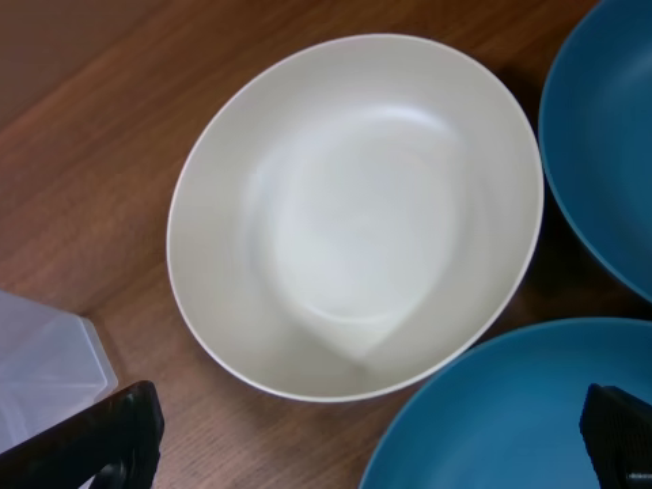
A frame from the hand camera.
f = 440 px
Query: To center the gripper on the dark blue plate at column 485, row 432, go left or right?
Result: Right.
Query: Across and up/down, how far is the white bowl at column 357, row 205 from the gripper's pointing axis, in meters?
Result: Left: 0.017 m / down: 0.022 m.
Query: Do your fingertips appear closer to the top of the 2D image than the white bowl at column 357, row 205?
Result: No.
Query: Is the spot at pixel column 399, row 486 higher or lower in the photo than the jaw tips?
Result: Lower.
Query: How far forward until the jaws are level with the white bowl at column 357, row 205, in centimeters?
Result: 18.8 cm.
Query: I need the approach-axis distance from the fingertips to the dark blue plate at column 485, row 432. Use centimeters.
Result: 7.9 cm.
